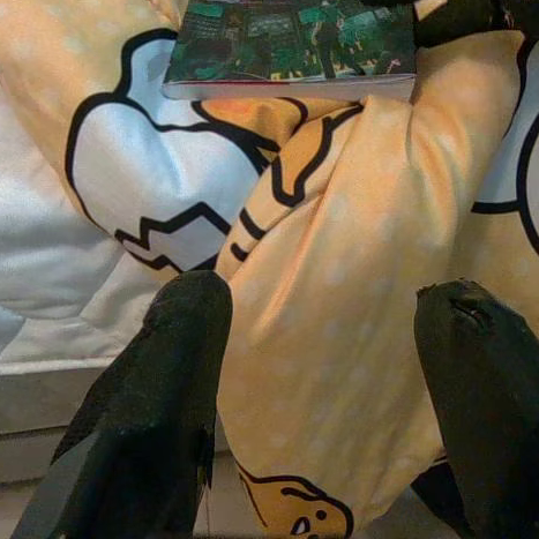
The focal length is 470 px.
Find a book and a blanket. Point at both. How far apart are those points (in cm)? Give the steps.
Book: pixel (251, 39), depth ≈ 27.2 cm
Blanket: pixel (330, 209), depth ≈ 21.5 cm
Gap across the image ≈ 11.3 cm
Depth gap = 27.2 - 21.5 = 5.7 cm
Straight-line distance = sqrt(gap across the image^2 + depth gap^2) = sqrt(11.3^2 + 5.7^2) = 12.7 cm
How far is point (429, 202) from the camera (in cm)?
22.1
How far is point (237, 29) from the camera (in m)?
0.278
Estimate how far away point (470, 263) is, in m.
0.273
